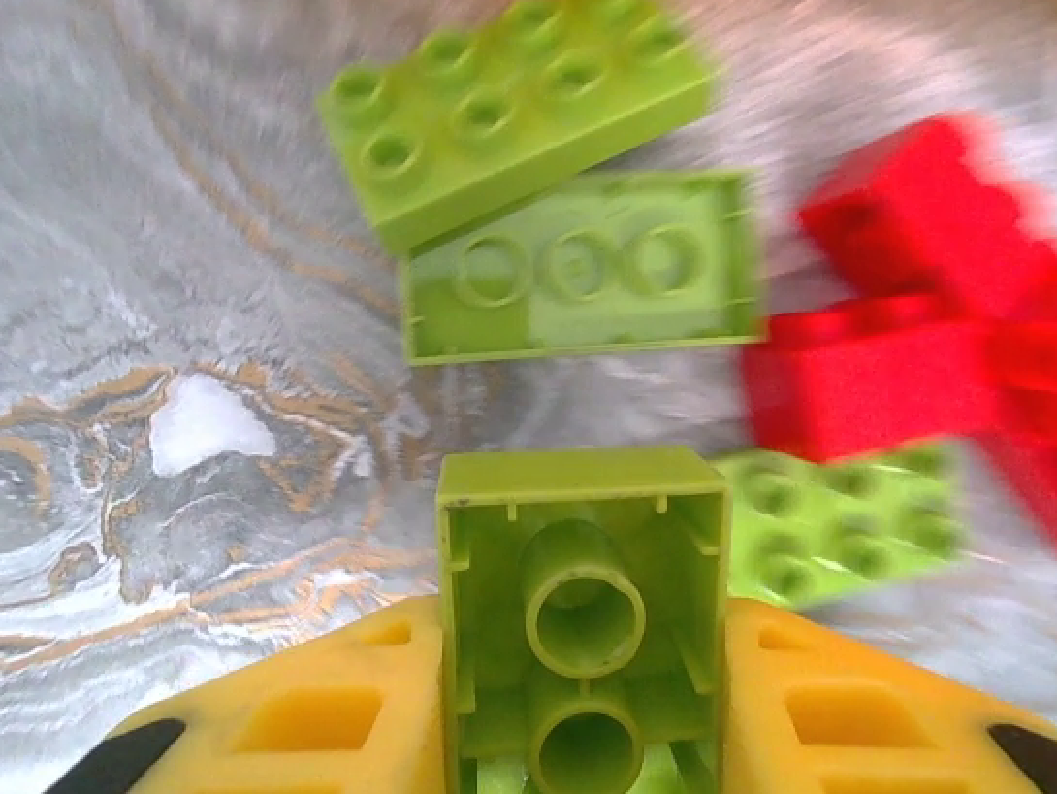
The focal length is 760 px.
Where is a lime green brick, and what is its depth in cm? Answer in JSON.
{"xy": [499, 111], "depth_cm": 12.6}
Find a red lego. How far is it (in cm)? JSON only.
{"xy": [875, 373], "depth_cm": 12.5}
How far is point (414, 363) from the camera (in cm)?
13.0
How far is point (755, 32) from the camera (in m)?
0.15
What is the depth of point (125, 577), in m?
0.14
